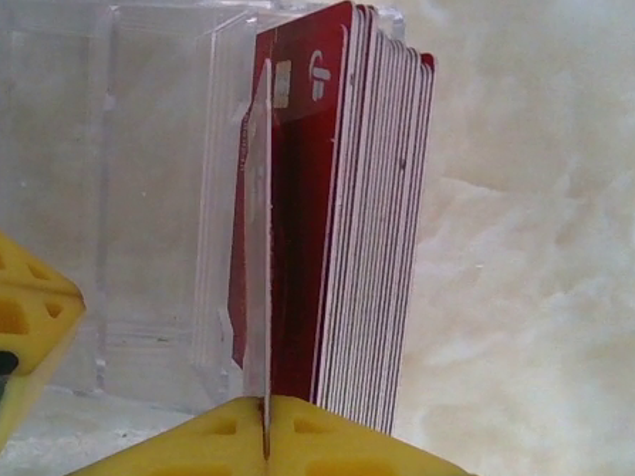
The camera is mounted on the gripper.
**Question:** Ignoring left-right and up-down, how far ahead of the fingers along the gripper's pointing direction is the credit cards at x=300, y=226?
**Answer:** roughly 1.5 inches

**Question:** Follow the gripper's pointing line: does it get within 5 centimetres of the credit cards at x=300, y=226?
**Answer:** yes

